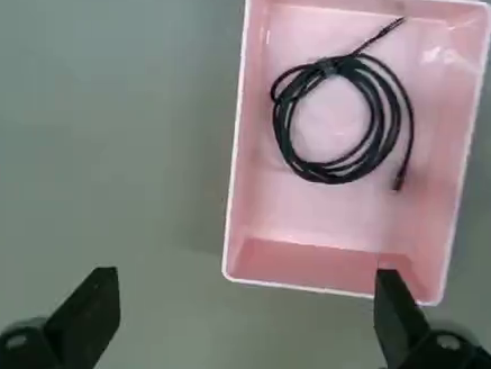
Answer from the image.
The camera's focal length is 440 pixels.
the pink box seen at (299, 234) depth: 558 millimetres
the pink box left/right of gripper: right
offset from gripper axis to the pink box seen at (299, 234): 36 millimetres right, then 127 millimetres down
